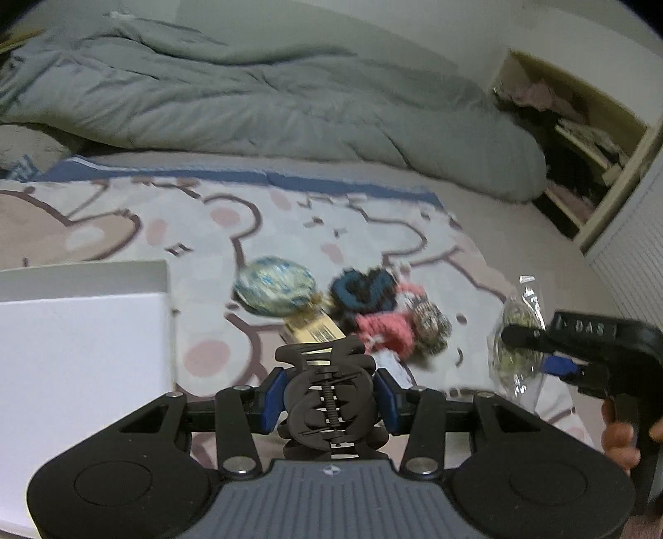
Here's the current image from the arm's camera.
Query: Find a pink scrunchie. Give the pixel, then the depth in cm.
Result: x=385, y=328, 33.8 cm
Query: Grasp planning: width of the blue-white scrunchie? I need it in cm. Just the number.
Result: 9.8
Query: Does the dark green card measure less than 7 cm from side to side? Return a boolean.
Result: dark green card not visible
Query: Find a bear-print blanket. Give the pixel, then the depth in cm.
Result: x=124, y=224, 35.4 cm
